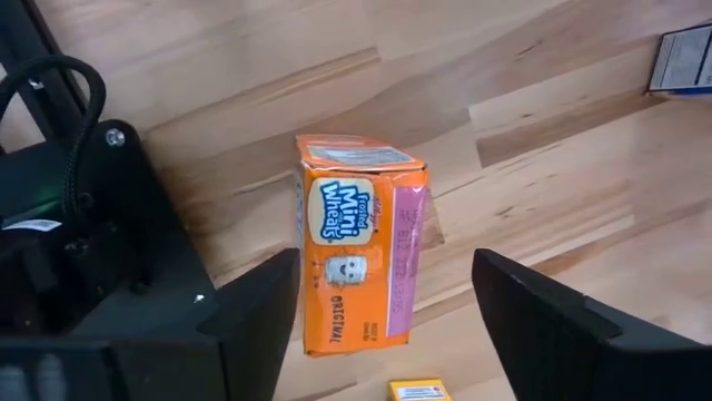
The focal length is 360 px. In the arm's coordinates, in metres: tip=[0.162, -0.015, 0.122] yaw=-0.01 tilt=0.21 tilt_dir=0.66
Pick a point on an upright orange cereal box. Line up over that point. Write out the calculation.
Upright orange cereal box: pixel (355, 241)
Spot straight below the gripper: (382, 252)
Offset right in the picture ≈ -0.009 m
Offset up in the picture ≈ 0.005 m
Picture right, in the arm's axes = (cos(yaw), sin(yaw)) = (cos(-0.01), sin(-0.01)) = (1.000, -0.010)
Picture up, in the arm's axes = (-sin(yaw), cos(yaw)) = (0.010, 1.000)
Move = offset right × picture right + offset up × picture up = -0.009 × (1.000, -0.010) + 0.005 × (0.010, 1.000) = (-0.009, 0.005) m
Goal = tip + move = (0.162, -0.015) + (-0.009, 0.005) = (0.153, -0.010) m
Distance to move = √((-0.009)² + 0.005²) = 0.010 m
Lined up before moving (within 0.02 m)? 0.010 < 0.02, so yes
